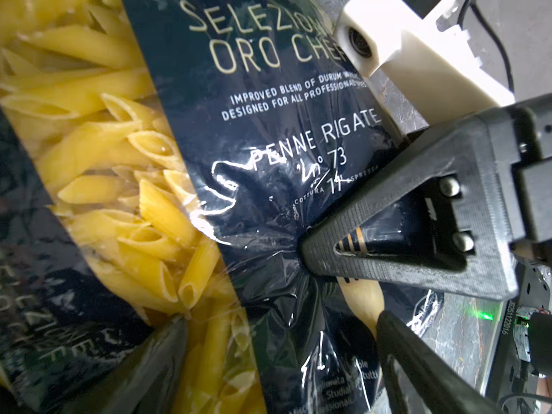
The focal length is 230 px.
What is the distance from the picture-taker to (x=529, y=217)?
8.4 cm

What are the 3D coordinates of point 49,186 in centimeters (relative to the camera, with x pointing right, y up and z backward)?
(-6.9, 0.6, -7.3)

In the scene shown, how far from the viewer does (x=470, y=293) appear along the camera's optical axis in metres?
0.095

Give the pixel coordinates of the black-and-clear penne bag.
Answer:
(275, 143)

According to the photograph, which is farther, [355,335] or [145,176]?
[355,335]

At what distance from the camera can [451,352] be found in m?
0.234

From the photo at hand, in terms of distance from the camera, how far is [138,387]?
0.064 meters

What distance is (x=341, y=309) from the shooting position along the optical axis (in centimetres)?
10.3

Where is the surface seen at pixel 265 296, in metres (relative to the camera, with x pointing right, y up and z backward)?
(-0.004, -0.032, -0.090)

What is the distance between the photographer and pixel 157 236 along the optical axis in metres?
0.079

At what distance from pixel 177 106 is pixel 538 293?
0.473 metres

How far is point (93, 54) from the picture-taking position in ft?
0.264

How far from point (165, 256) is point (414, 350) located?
88 millimetres

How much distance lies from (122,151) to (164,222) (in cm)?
2.5

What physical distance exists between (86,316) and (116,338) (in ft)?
0.040

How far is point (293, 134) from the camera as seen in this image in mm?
95

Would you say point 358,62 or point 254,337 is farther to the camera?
point 358,62
